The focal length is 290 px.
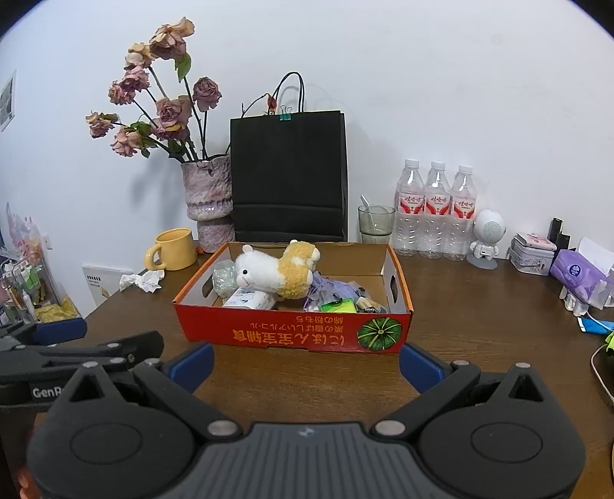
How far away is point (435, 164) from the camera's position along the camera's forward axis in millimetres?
551

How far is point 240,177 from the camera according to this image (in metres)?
0.595

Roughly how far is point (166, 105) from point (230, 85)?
0.229 meters

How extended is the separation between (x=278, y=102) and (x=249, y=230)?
0.323 meters

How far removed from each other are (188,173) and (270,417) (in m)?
0.557

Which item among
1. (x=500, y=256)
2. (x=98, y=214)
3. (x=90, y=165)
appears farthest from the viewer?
(x=98, y=214)

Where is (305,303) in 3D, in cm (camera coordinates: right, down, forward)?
(-0.4, 4.3, 44.5)

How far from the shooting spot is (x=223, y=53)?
54.4 centimetres

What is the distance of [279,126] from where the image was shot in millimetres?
531

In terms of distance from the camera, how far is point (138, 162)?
2.482ft

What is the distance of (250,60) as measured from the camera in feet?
1.791

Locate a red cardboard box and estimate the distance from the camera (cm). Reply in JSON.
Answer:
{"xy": [292, 332], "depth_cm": 37.0}

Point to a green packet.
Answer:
[338, 306]

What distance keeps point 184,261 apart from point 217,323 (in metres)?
0.320

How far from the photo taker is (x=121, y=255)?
0.961 m

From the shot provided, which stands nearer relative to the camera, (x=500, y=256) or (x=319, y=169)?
(x=319, y=169)

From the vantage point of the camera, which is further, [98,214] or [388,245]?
[98,214]

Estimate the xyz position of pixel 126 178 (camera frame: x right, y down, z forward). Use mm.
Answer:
(-624, -337, 793)

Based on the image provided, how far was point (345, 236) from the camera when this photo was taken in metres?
0.633
